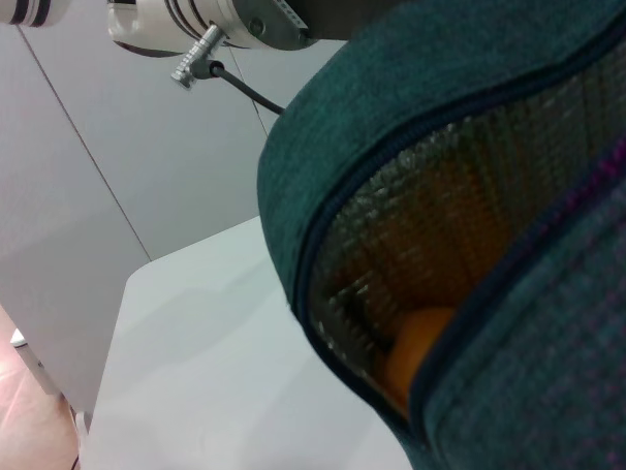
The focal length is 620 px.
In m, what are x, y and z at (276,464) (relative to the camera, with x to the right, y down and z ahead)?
(-0.019, 0.121, 0.330)

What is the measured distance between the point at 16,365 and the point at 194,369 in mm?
2272

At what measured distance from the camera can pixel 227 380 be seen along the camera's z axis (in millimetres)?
416

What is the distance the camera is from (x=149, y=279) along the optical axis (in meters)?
0.614

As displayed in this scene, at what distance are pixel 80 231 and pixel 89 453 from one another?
41.94 inches

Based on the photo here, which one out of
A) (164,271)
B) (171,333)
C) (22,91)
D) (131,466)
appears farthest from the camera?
(22,91)

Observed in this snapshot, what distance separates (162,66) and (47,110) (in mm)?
247

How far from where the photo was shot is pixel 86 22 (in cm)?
119.6

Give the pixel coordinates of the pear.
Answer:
[417, 347]

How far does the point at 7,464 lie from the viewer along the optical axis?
6.120 feet

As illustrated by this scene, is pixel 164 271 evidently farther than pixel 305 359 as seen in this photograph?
Yes

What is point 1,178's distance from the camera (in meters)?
1.314

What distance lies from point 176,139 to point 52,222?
13.16 inches

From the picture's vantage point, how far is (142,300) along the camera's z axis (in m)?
0.577

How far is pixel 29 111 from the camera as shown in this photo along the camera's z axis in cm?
125.8

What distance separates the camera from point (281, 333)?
1.462 ft

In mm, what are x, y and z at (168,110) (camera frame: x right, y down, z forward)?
(-290, -252, 1272)

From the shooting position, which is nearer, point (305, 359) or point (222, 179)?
point (305, 359)
